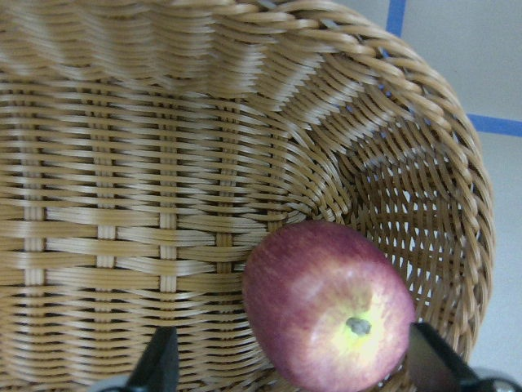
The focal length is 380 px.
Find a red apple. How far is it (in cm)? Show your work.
Position in the image: (329, 305)
Opposite edges: (263, 351), (388, 261)
Size in the image = sqrt((388 - 263)^2 + (351 - 261)^2) = 154 px
Actual size ≈ 6.9 cm
Depth = focal length * actual size / size in the image = 380 * 6.9 / 154 = 17.0 cm
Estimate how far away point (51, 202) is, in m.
0.189
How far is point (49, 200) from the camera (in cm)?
19.1
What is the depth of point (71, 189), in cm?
19.1
